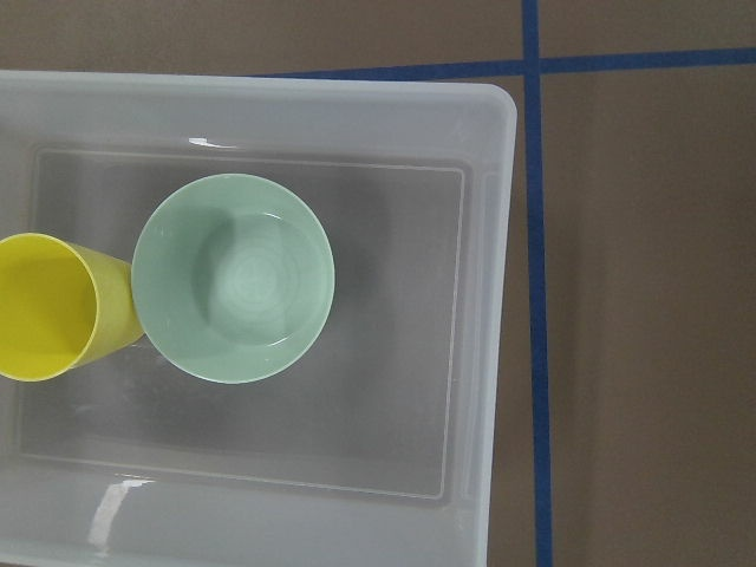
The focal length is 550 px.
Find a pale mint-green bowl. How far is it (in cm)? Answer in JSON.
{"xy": [232, 268], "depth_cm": 35.7}
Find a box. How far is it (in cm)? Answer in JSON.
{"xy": [347, 460], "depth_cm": 34.9}
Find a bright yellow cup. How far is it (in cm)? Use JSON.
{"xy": [66, 307], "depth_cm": 33.6}
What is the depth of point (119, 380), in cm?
36.5
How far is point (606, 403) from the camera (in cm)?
33.6
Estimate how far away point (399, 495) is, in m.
0.345
